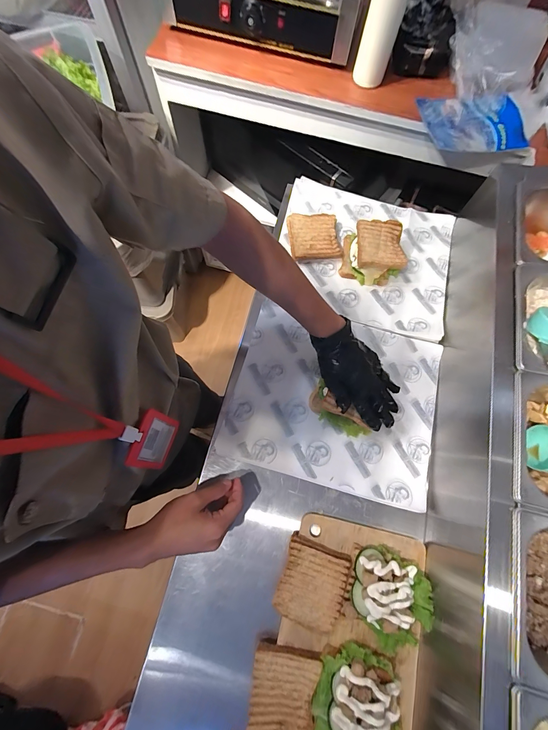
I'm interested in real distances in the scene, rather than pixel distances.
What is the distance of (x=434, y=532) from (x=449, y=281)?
0.47 metres

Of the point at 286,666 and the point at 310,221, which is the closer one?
the point at 286,666

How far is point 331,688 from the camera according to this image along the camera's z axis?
40.6 cm

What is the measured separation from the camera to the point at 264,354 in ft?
1.88

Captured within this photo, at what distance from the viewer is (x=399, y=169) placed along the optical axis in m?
1.05

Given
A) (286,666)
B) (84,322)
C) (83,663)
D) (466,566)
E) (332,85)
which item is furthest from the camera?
(83,663)

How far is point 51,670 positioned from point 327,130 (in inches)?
77.13

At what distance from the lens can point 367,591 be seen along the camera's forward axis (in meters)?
0.43

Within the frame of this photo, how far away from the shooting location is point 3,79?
0.506 ft

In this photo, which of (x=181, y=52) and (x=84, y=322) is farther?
(x=181, y=52)

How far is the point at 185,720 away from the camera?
1092 millimetres

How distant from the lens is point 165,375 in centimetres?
39.9

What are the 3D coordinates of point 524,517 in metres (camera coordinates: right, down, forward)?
(0.301, 0.184, 0.368)

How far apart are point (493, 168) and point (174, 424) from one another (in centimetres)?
90.9

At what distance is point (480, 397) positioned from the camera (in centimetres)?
53.1

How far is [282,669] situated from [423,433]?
1.328ft

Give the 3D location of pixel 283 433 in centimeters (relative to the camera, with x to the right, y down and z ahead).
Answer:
(1.7, 11.9, 52.9)

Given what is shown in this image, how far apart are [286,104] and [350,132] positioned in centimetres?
16.3

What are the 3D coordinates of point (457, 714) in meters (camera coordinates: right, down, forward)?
(0.238, 0.453, 0.397)

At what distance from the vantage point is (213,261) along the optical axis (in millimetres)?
1484

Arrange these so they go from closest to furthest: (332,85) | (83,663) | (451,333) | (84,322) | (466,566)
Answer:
(84,322)
(466,566)
(451,333)
(332,85)
(83,663)

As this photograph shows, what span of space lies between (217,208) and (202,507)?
0.36 metres

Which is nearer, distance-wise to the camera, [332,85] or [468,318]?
[468,318]
